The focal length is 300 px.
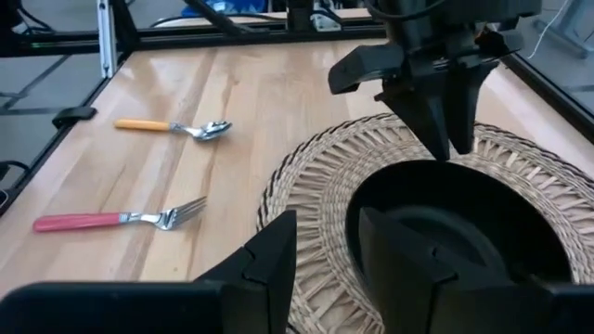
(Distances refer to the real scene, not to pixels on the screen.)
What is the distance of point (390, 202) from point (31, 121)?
257.6 centimetres

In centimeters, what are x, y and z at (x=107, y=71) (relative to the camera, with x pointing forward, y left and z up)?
(56.5, 36.2, 18.7)

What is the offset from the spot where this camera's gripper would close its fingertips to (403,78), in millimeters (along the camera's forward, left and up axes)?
(121, -70, 89)

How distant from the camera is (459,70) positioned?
0.252m

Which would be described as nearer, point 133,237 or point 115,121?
point 133,237

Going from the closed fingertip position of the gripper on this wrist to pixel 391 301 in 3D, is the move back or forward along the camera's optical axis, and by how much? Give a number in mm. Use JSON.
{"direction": "back", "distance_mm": 30}

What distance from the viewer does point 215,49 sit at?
62.9cm

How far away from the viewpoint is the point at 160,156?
402 millimetres

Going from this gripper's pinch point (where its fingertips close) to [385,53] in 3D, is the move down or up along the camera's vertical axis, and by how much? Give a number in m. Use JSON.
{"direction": "up", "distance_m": 0.099}

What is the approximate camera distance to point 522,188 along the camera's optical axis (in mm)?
333

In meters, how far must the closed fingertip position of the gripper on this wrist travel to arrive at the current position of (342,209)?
0.218

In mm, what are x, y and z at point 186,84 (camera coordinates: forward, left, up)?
(532, 199, 152)

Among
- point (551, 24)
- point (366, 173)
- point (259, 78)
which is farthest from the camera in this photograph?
point (551, 24)

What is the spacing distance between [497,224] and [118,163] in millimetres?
440

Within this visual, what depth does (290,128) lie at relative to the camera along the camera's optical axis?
43.3cm

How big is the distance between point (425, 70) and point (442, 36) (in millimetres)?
34

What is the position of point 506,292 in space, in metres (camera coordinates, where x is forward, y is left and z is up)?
(0.041, -0.029, -0.017)

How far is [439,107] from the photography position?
0.791ft

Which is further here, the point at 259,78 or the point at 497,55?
the point at 259,78

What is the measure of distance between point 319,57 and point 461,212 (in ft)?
1.350

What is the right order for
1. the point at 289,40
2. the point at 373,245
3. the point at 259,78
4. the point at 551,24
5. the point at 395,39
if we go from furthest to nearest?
the point at 551,24 → the point at 289,40 → the point at 259,78 → the point at 395,39 → the point at 373,245

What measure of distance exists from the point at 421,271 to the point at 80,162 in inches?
18.25

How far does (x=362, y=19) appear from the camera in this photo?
66.3 centimetres

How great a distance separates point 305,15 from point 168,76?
299mm

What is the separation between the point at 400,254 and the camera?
0.072 metres

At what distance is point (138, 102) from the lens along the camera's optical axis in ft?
1.629

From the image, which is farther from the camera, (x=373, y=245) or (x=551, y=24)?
(x=551, y=24)
